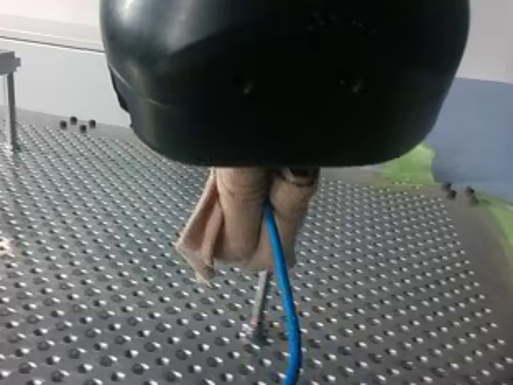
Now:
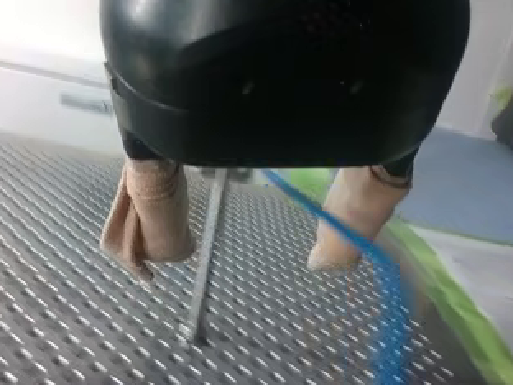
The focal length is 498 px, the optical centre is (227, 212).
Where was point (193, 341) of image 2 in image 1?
[252, 339]
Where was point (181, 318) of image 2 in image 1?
[245, 315]
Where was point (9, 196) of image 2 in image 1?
[106, 192]
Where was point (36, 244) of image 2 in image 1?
[125, 239]
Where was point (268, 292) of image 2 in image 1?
[338, 288]
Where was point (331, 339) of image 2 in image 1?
[396, 341]
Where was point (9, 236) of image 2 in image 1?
[102, 231]
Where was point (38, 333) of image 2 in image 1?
[117, 326]
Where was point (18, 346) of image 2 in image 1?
[100, 338]
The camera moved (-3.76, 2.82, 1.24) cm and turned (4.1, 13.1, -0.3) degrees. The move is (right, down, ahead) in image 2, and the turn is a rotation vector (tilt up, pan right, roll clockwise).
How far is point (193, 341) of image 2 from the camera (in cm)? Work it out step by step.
Same point in image 1: (252, 339)
Lens distortion: small
Without the rotation = (252, 339) rotated by (-4.1, -13.1, 0.3) degrees = (136, 380)
Shift in x = 136 - 193 = -57 px
Pixels from centre = 136 - 227 = -91 px
Depth = (focal length * move right - pixels from centre * move ahead) / shift = (498 * (-3.76) - (-91) * 1.24) / (-57) = (-1872.48 - (-112.84)) / (-57) = -1759.64 / (-57) = 30.9 cm
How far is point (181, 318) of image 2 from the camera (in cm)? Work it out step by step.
Same point in image 1: (245, 315)
Lens distortion: small
Without the rotation = (245, 315) rotated by (-4.1, -13.1, 0.3) degrees = (129, 355)
Shift in x = 129 - 181 = -52 px
Pixels from centre = 129 - 227 = -98 px
Depth = (focal length * move right - pixels from centre * move ahead) / shift = (498 * (-3.76) - (-98) * 1.24) / (-52) = (-1872.48 - (-121.52)) / (-52) = -1750.96 / (-52) = 33.7 cm
